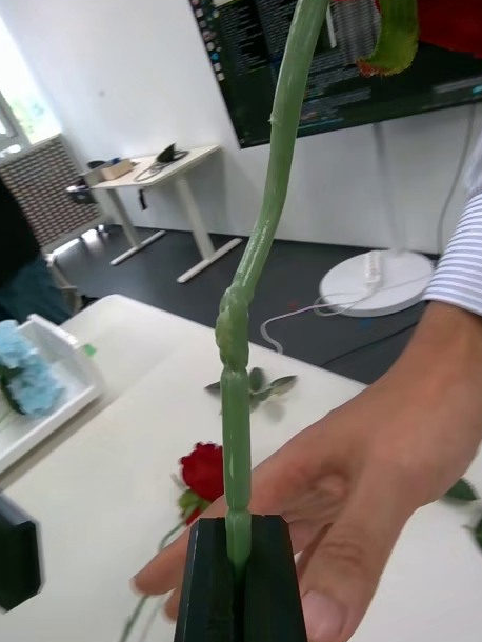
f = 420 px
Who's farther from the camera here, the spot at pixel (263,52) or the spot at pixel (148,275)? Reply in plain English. Of the spot at pixel (263,52) and the spot at pixel (148,275), the one farther from the camera is the spot at pixel (148,275).
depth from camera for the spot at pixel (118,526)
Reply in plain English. The distance from the camera to the spot at pixel (118,526) is 0.52m.
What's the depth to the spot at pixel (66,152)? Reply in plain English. Along the camera's viewing axis, the spot at pixel (66,152) is 4.22m out.
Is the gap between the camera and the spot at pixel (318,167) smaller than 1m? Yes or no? No
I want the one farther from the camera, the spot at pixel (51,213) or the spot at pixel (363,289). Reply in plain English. As for the spot at pixel (51,213) and the spot at pixel (363,289), the farther away is the spot at pixel (51,213).
